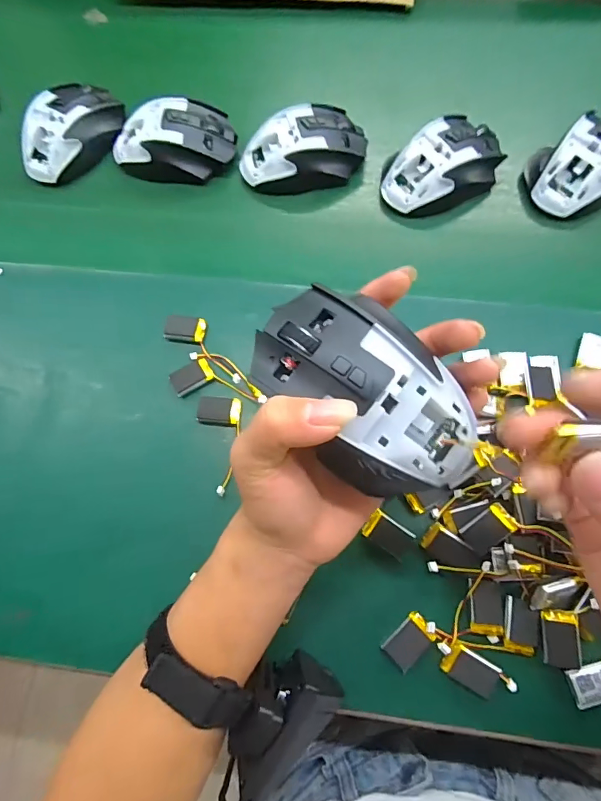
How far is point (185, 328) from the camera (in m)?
0.356
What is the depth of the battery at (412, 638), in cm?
28.4
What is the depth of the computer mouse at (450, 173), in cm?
39.4
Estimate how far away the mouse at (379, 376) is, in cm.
21.0
